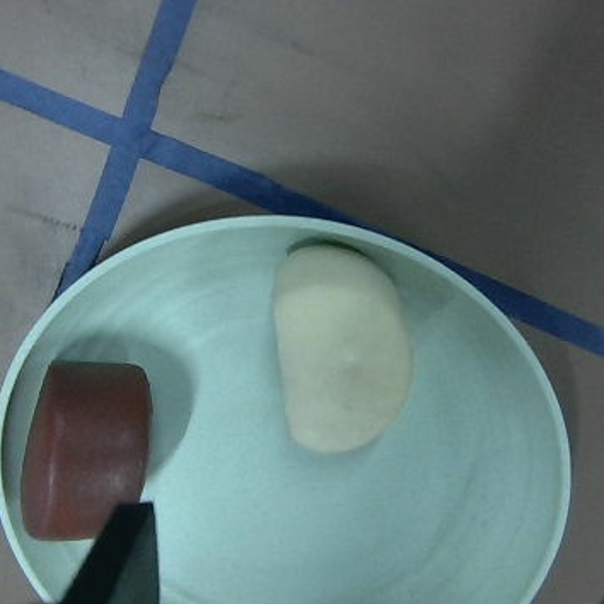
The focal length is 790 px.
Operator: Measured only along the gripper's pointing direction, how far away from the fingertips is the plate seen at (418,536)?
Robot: 0.134 metres
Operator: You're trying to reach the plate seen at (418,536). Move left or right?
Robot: Right
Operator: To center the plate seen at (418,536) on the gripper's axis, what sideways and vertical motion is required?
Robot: Right 0.021 metres, down 0.071 metres
